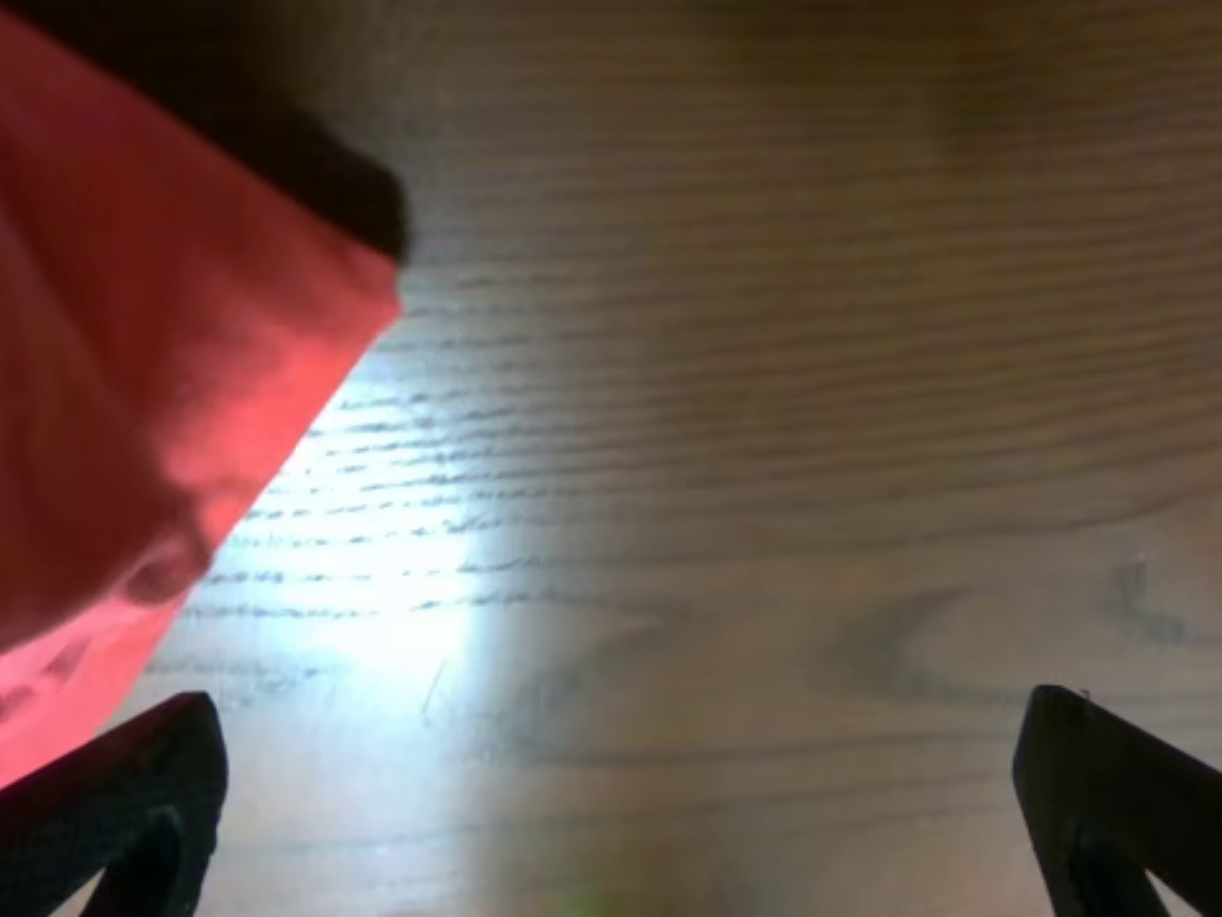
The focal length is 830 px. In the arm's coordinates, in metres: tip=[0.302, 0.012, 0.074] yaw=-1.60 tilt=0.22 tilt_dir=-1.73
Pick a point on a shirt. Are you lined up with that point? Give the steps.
Shirt: at (14, 383)
Going straight down, the gripper lands at: (524, 441)
Error right in the picture ~ -0.085 m
Error up in the picture ~ 0.023 m
Picture right, in the arm's axes = (cos(yaw), sin(yaw)) = (cos(-1.60), sin(-1.60)) = (-0.029, -1.000)
Picture up, in the arm's axes = (-sin(yaw), cos(yaw)) = (1.000, -0.029)
Move = error right * picture right + error up * picture up = -0.085 * (-0.029, -1.000) + 0.023 * (1.000, -0.029) = (0.025, 0.084) m
Target = tip + move = (0.302, 0.012) + (0.025, 0.084) = (0.327, 0.096) m
Distance to move = sqrt(0.025**2 + 0.084**2) = 0.088 m
Lined up (within 0.02 m)? 0.088 >= 0.02, so no
